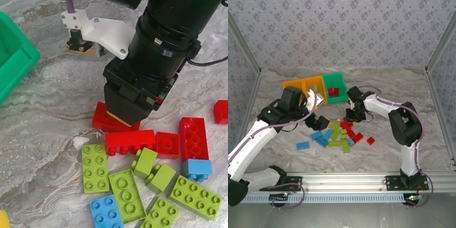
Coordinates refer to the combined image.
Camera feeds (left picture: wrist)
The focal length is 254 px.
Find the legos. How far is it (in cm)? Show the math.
Pixel: (127, 195)
Edges: (119, 172), (135, 220)
Apparent size = sqrt((135 - 119)^2 + (220 - 172)^2) = 51 px
True size: about 6.4 cm
Distance = focal length * true size / apparent size = 254 * 6.4 / 51 = 31.9 cm
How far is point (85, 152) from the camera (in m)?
0.330
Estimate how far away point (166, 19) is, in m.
0.208
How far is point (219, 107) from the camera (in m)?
0.375
